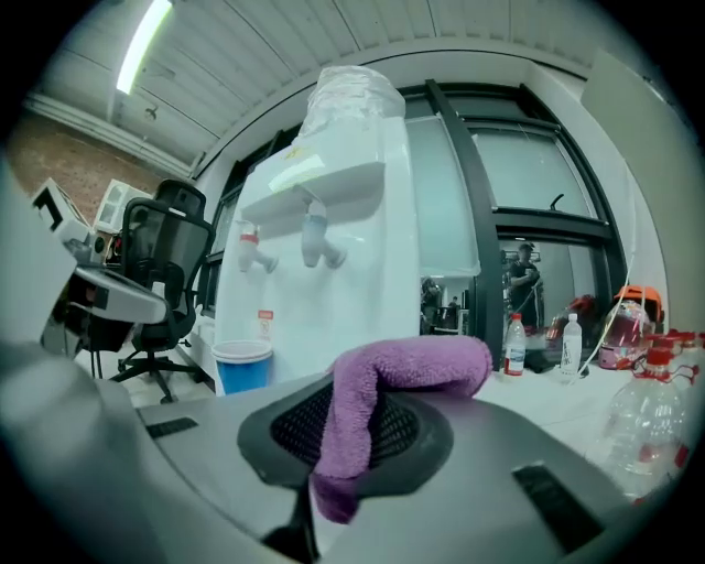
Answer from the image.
estimated depth of the spot at (437, 159) = 791 mm
3D distance between the spot at (214, 170) and the spot at (376, 328) = 2789 mm
proximity winner the spot at (376, 328) vs the spot at (214, 170) = The spot at (376, 328)
nearest to cam (the spot at (455, 321)|the spot at (345, 277)) = The spot at (345, 277)
range to the spot at (264, 381) = 168 mm
depth reading for the spot at (483, 323) = 579 mm
Euclidean distance the spot at (483, 323) to the spot at (264, 381) = 764 mm
